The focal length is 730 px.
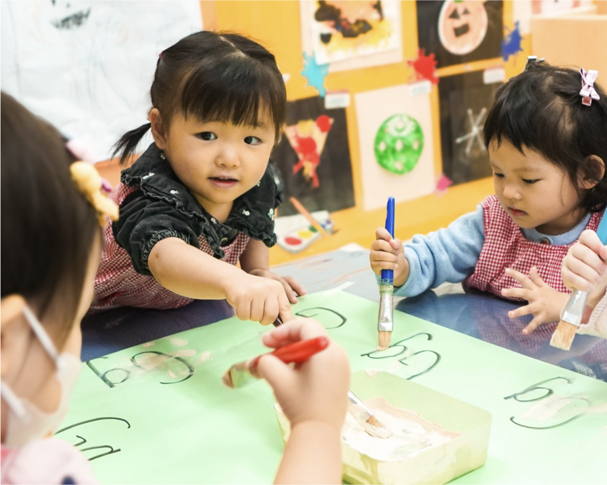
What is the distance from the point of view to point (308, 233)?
1.37 meters

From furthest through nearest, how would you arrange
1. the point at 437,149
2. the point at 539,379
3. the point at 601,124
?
1. the point at 437,149
2. the point at 601,124
3. the point at 539,379

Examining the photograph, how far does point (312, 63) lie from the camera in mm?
1302

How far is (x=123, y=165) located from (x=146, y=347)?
0.38 meters

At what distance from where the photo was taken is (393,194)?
148 cm

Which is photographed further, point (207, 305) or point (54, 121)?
point (54, 121)

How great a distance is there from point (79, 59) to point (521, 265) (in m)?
0.70

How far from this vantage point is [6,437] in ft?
1.17

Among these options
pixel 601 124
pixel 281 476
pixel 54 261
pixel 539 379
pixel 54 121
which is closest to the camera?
pixel 54 261

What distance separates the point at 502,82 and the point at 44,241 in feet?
4.58

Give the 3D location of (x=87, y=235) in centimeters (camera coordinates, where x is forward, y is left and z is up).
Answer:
(34, 10, 0)

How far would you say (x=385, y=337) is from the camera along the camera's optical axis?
0.71 meters

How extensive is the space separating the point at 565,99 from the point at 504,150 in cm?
8

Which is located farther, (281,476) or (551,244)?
(551,244)

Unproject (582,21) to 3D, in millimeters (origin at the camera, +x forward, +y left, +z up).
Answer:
(1421, -541, 428)

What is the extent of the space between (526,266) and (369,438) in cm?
37

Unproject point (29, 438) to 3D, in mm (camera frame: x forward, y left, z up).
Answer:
(363, 135, -97)

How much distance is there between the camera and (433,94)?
1.48m

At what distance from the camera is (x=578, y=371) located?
643 millimetres

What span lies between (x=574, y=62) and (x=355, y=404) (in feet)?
3.66

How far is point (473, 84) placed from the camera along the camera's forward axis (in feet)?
5.02

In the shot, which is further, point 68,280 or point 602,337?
point 602,337

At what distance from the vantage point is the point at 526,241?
848 millimetres
